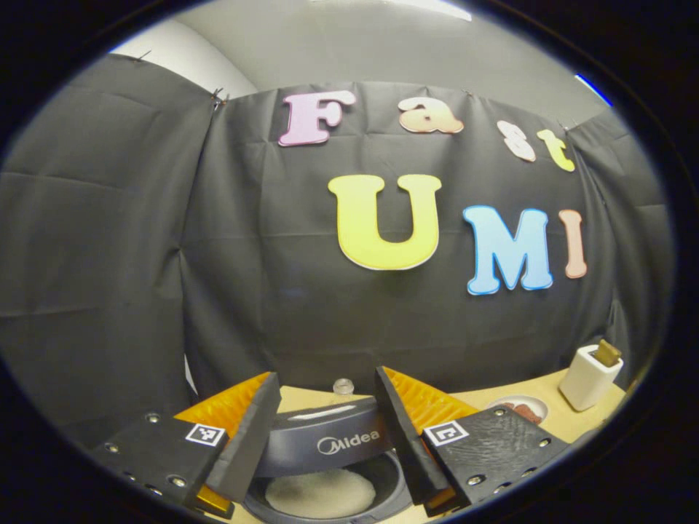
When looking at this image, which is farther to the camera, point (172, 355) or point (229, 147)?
point (229, 147)

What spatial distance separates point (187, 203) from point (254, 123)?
1.541 feet

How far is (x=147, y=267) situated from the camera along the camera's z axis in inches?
20.70

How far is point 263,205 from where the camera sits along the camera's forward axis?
0.699 m

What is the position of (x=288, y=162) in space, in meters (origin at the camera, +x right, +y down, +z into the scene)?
(-0.201, -0.390, 0.712)

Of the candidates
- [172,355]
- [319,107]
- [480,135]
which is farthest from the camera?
[319,107]

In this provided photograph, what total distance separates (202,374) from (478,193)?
1234mm

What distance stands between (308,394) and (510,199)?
993 millimetres

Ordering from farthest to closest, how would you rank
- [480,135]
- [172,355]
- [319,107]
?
[319,107]
[480,135]
[172,355]

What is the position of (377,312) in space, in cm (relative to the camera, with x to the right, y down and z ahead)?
(8.3, 16.5, 65.2)

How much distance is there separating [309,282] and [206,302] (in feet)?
1.251

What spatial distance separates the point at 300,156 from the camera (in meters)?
0.712

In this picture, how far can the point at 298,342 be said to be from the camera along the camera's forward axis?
0.658 metres

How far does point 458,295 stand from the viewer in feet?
2.096

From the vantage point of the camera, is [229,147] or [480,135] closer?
[480,135]

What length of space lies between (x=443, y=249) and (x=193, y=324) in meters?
0.877

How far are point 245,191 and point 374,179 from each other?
1.435 feet

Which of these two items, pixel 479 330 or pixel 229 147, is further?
pixel 229 147

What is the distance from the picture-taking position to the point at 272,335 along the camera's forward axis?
66.2 centimetres

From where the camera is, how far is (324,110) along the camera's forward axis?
2.377ft

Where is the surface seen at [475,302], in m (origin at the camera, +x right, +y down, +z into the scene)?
(0.390, 0.138, 0.632)

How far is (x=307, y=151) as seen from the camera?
71.2 centimetres

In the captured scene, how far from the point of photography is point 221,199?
700 millimetres
